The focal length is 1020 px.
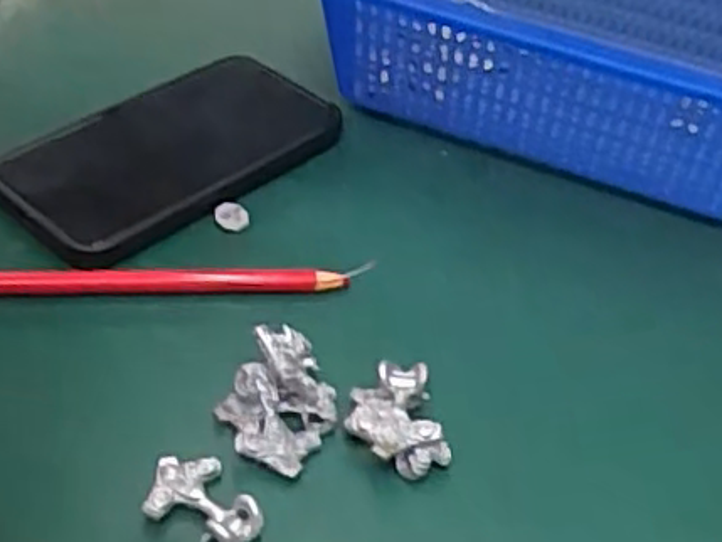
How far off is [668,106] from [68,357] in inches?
10.39

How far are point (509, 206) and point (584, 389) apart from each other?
99 millimetres

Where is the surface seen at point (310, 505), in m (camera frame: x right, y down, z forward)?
(-0.017, 0.079, 0.344)

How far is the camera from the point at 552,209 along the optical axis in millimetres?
469

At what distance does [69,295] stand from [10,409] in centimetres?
5.3

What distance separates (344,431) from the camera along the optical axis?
36.1 cm

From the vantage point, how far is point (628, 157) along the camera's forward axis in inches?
18.40

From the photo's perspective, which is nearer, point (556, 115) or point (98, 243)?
point (98, 243)

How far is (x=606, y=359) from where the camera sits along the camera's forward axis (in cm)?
41.7

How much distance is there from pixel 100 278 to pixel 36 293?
0.98 inches

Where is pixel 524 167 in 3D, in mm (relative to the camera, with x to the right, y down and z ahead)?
(78, -50, 490)

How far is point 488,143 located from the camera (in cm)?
50.2

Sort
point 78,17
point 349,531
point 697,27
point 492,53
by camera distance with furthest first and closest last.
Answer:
point 78,17, point 697,27, point 492,53, point 349,531

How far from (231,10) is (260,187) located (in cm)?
50.3

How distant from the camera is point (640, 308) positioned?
437 mm

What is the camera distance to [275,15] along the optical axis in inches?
34.16

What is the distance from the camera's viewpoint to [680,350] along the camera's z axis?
1.395 ft

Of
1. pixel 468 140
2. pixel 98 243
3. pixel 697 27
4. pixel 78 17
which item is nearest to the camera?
pixel 98 243

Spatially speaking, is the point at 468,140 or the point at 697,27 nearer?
the point at 468,140

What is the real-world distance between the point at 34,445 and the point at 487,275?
194 mm

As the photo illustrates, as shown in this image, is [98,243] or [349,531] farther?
[98,243]

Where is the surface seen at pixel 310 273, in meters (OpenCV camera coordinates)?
(-0.021, 0.001, 0.413)

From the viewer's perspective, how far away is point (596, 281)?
1.454ft
